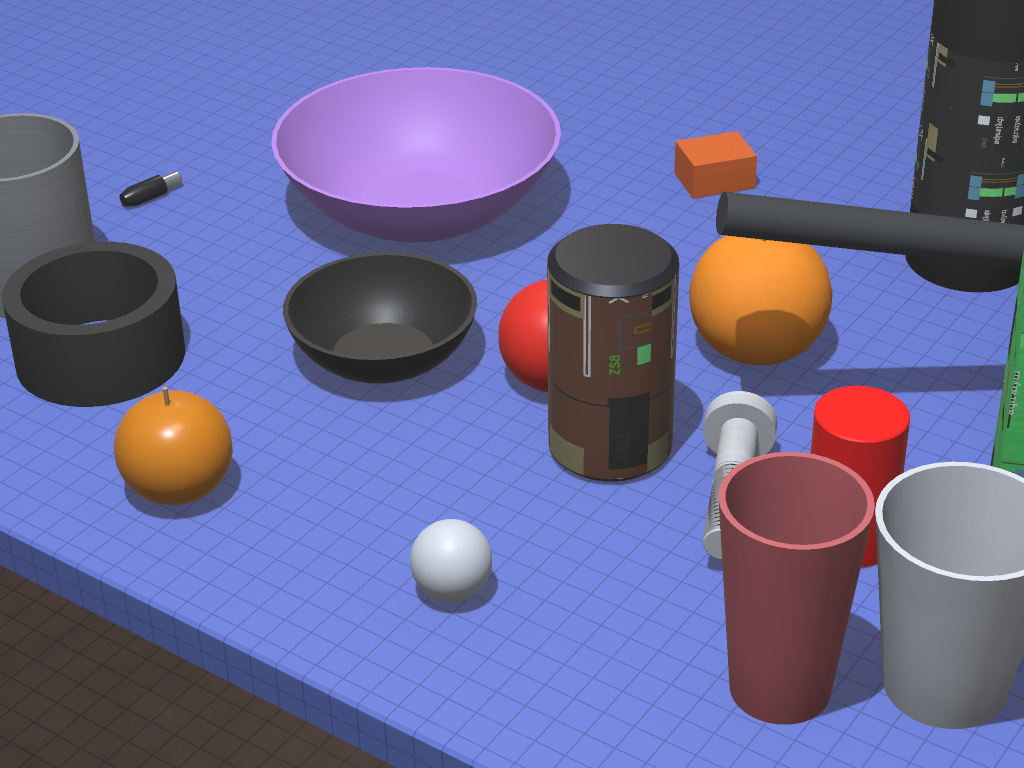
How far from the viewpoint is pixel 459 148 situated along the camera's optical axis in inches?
52.14

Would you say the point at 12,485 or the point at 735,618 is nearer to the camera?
the point at 735,618

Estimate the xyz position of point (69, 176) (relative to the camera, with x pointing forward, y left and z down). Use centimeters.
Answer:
(116.4, 25.4, -11.9)

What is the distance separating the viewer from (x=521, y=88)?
1304mm

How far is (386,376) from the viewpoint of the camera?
3.623ft

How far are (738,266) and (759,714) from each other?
28.4 cm

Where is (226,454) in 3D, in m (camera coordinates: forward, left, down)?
(1.034, 0.146, 0.036)

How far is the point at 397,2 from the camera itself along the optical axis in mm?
1535

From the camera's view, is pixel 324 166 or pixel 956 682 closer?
pixel 956 682

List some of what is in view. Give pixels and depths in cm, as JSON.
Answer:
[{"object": "bowl", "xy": [380, 315], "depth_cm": 117.7}, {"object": "can", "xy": [611, 351], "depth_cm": 100.6}]

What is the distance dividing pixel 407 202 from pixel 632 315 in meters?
0.328

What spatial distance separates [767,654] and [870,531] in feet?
0.415

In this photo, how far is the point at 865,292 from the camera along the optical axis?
120.1 cm

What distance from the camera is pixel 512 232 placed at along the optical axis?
1.263m

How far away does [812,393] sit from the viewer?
1.120 metres

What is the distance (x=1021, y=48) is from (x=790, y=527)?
35.0 centimetres

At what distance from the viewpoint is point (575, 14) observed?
151.4 cm

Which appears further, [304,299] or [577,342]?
[304,299]
